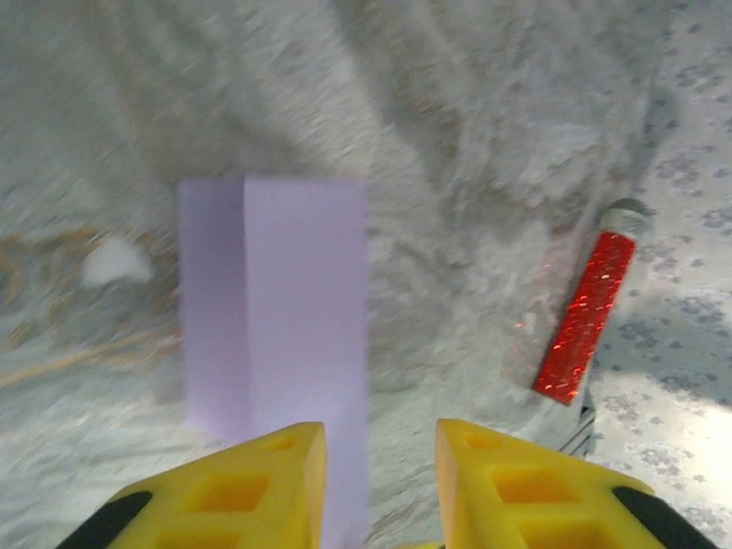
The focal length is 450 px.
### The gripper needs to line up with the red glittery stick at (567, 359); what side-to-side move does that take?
It comes to 19.4 cm to the right.

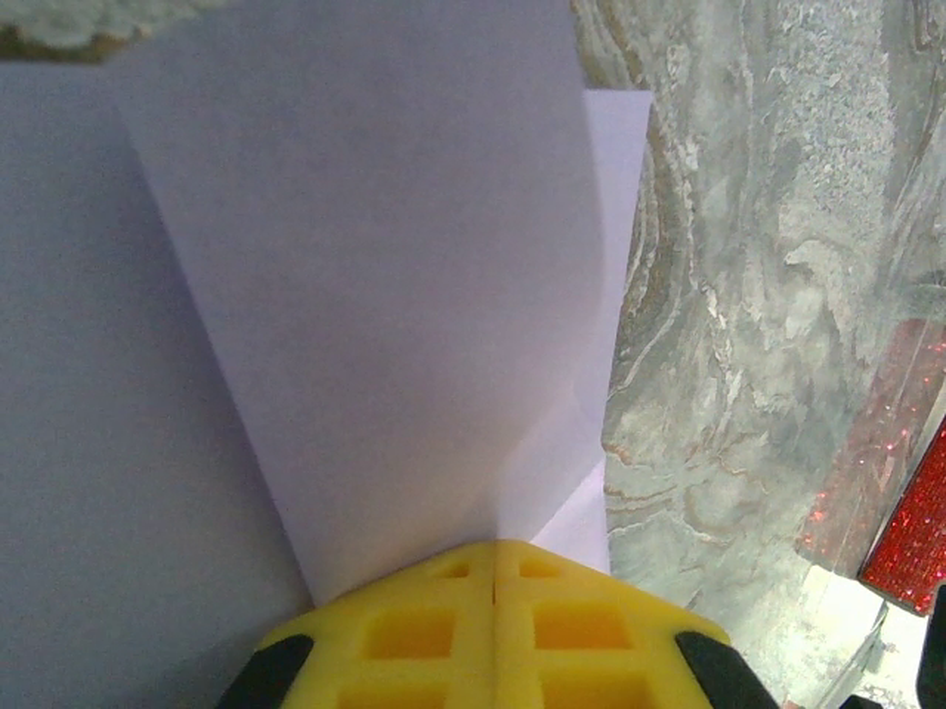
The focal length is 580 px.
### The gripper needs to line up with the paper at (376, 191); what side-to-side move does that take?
It comes to 1.2 cm to the left.

